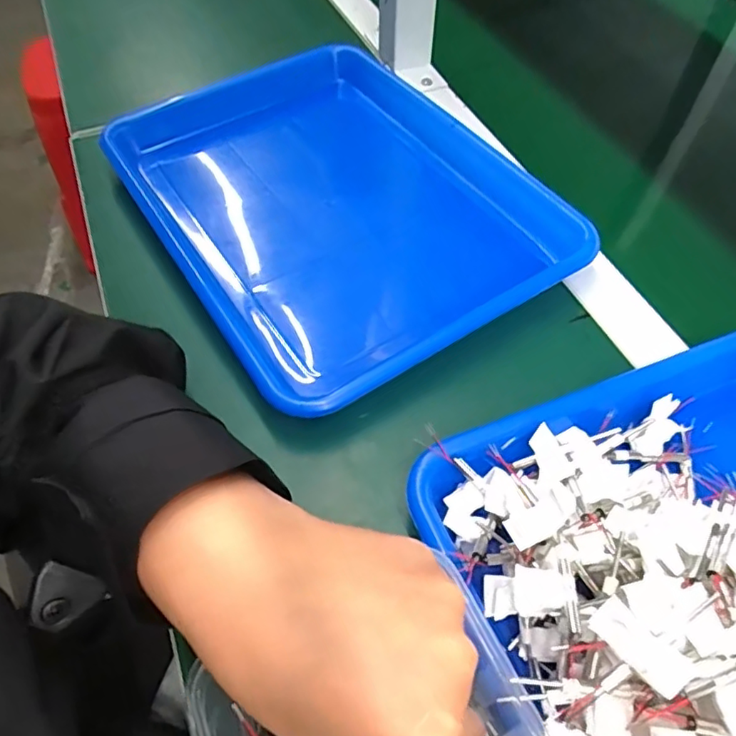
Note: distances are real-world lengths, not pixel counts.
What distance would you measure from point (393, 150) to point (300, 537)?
38.1 centimetres

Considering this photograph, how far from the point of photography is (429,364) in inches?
14.07

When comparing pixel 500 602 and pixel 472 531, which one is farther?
pixel 472 531

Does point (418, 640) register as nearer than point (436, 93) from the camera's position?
Yes

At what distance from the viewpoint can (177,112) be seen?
46.6 centimetres

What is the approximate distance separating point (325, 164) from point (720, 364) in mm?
324

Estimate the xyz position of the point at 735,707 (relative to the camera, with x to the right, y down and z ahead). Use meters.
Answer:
(0.130, 0.120, 0.200)

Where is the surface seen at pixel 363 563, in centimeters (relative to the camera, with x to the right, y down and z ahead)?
(-0.2, 6.6, 19.1)

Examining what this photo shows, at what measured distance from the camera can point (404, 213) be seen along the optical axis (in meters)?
0.44

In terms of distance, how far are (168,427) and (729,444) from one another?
0.29 metres

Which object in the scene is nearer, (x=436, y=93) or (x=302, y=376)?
(x=302, y=376)

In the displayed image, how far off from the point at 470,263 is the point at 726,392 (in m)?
0.19

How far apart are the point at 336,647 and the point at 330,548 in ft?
0.11

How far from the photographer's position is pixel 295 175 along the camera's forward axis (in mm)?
453

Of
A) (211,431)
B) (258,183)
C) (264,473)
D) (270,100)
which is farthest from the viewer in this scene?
(270,100)

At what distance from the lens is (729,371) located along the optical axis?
334 millimetres

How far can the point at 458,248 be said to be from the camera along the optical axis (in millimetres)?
431

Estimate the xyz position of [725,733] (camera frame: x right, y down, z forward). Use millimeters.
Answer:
(126, 129, 198)

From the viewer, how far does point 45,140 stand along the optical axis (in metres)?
1.13

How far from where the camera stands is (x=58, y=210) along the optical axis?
136.7cm

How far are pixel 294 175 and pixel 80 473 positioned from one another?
0.32m

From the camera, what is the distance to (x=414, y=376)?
1.162ft

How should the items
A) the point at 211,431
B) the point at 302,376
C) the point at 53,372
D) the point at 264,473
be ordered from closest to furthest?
1. the point at 264,473
2. the point at 211,431
3. the point at 53,372
4. the point at 302,376
